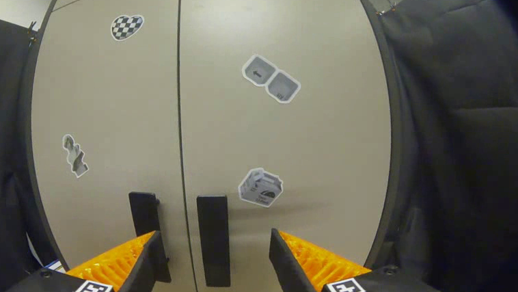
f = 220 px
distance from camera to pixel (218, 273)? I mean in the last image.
20.6 centimeters
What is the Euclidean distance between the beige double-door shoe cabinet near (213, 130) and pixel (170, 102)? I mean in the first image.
6.0 centimeters
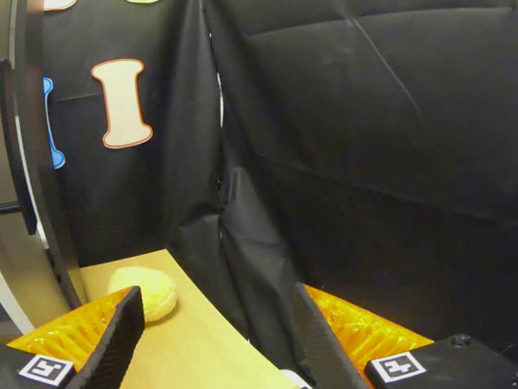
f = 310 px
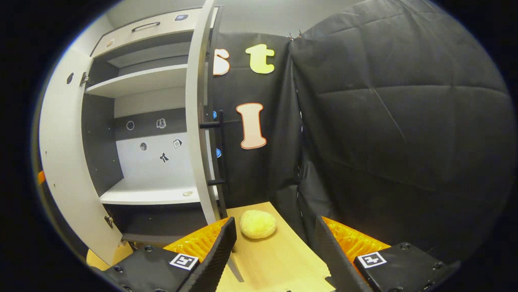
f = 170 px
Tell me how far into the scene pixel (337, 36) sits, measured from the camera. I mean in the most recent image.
57.0 centimeters
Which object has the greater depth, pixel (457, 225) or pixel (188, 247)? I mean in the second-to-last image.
Pixel (188, 247)
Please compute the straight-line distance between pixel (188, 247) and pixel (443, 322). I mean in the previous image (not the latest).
92.3 centimeters
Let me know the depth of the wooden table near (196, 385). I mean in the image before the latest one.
47.9 centimeters
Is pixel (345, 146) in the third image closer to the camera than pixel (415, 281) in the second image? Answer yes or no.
No
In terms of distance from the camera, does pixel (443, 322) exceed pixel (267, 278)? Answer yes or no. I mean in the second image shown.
No
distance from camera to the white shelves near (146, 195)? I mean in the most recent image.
47.8 centimeters
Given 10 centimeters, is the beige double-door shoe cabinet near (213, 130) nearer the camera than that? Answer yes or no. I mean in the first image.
No
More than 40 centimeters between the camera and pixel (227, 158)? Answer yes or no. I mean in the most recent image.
Yes
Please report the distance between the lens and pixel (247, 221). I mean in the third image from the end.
23.5 centimeters
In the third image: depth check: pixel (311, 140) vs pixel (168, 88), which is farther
Pixel (311, 140)
